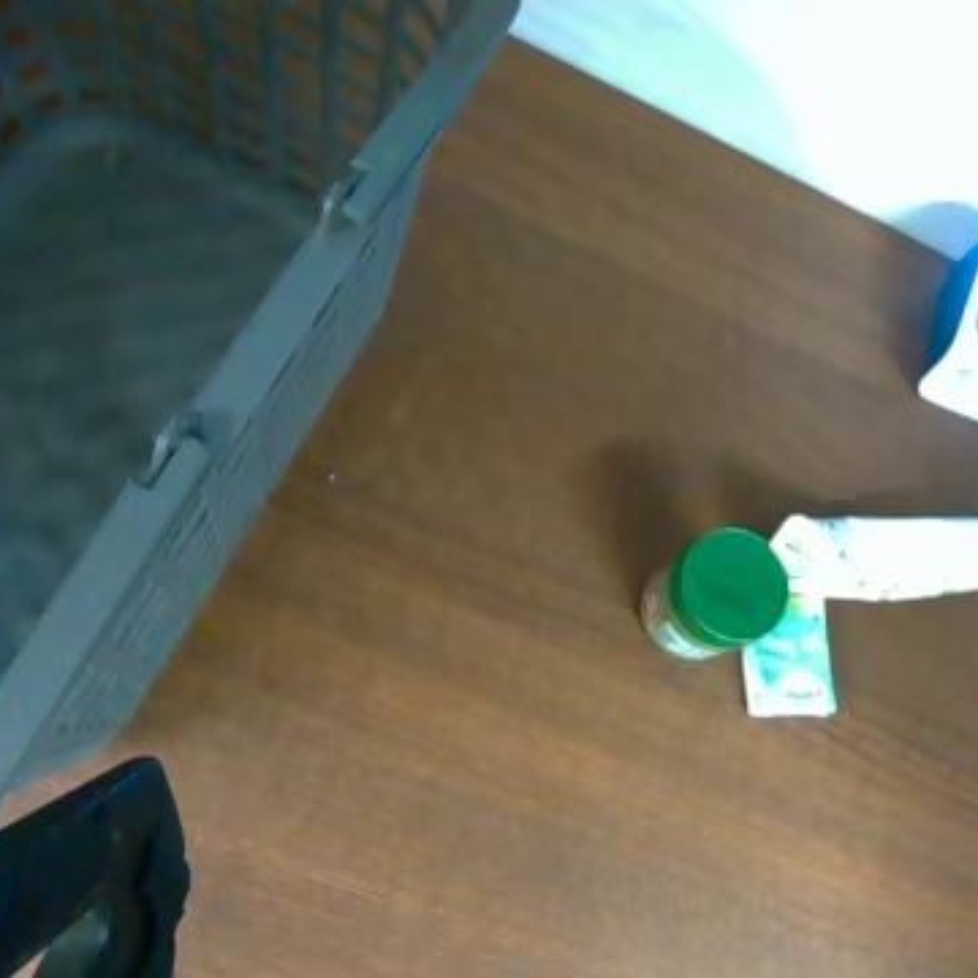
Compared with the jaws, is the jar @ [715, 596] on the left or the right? To reach the jar @ [715, 596], the hand has to go right.
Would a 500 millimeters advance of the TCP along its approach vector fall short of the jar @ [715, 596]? nope
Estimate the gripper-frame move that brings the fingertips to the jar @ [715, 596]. The fingertips will meet the jar @ [715, 596] after a gripper-frame move of 53 millimeters right, 201 millimeters down and 353 millimeters forward.
